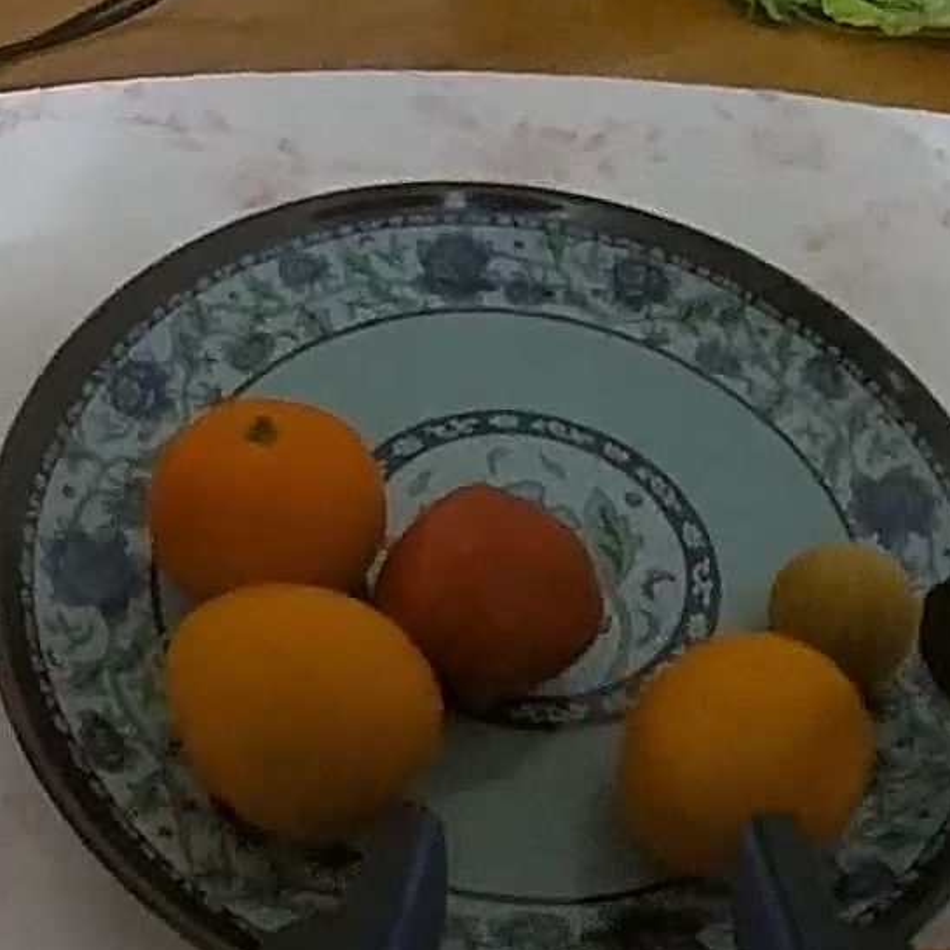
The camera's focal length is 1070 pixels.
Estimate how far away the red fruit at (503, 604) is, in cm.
14.8
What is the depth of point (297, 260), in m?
0.204
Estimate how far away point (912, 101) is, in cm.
36.0
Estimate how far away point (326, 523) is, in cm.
14.6
